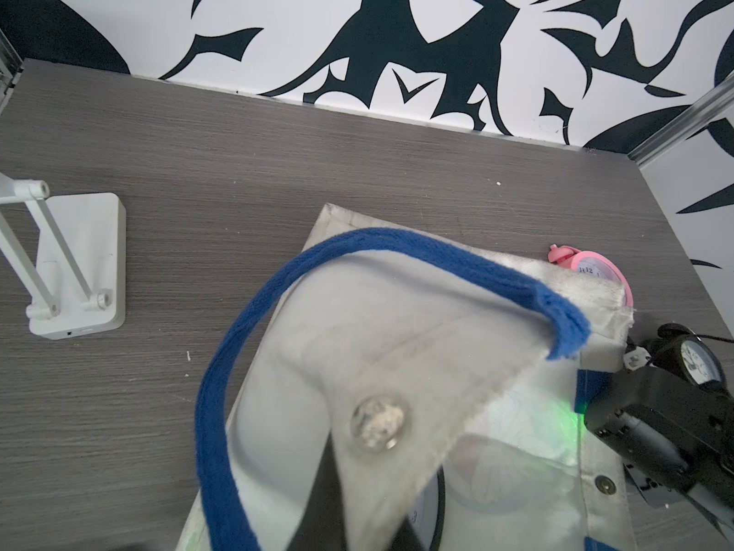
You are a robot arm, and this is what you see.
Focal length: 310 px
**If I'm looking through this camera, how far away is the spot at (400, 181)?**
49.9 cm.

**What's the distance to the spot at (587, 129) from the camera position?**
67.1 cm.

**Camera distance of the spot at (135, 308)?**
31.0 cm.

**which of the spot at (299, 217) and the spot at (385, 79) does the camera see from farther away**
The spot at (385, 79).

